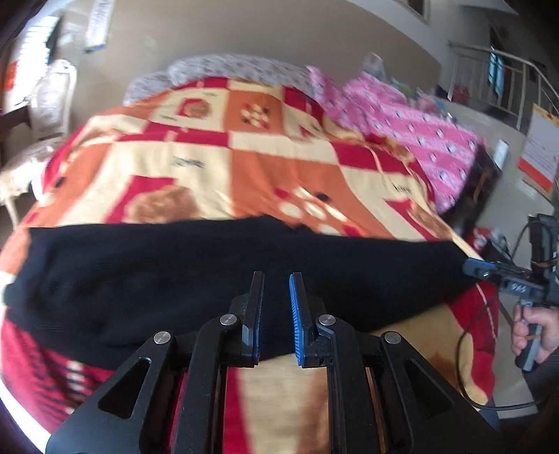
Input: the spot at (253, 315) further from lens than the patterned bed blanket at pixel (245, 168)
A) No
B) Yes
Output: A
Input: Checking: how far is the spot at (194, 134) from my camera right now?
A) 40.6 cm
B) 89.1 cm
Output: A
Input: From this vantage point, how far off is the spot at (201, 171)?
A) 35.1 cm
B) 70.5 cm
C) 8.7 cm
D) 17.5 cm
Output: A
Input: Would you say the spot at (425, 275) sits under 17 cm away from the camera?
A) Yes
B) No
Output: B
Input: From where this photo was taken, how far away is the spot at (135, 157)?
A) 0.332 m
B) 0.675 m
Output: A
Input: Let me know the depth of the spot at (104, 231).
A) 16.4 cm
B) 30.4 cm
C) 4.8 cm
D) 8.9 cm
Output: A
